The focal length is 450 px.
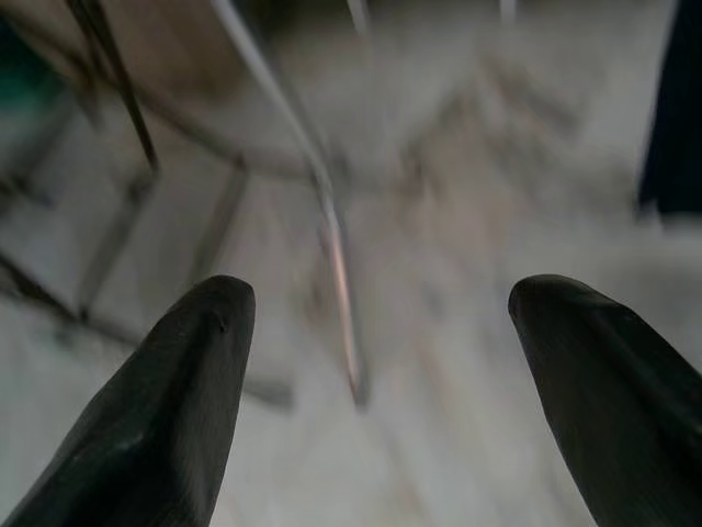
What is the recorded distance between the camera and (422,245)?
2.695 ft

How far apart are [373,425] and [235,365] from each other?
671mm

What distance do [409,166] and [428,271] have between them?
0.239m

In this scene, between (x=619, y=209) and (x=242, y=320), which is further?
(x=619, y=209)

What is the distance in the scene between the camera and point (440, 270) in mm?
795

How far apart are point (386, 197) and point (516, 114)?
1.031 feet

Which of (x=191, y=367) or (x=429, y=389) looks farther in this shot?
(x=429, y=389)

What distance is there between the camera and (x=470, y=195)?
2.763ft

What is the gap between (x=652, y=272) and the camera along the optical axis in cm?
73.9

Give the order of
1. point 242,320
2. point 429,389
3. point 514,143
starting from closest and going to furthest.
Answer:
point 242,320, point 429,389, point 514,143

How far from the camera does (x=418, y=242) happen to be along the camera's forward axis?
2.709 ft

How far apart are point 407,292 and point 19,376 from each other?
835 millimetres

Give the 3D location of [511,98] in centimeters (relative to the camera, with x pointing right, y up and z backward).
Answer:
(32.2, 34.1, -91.9)

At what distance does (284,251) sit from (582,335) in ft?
2.727

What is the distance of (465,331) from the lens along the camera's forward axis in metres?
0.745

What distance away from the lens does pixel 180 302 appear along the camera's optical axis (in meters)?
0.081

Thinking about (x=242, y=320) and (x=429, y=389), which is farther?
(x=429, y=389)

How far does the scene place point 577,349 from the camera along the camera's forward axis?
0.075 m

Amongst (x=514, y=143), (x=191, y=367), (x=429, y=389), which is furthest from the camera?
(x=514, y=143)

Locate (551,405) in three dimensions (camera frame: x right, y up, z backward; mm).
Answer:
(38, -28, -86)

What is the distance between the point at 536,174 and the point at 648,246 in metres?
0.226

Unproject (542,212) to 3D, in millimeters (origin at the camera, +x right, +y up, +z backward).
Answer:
(336, 90, -801)

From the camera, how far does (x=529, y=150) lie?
2.804ft
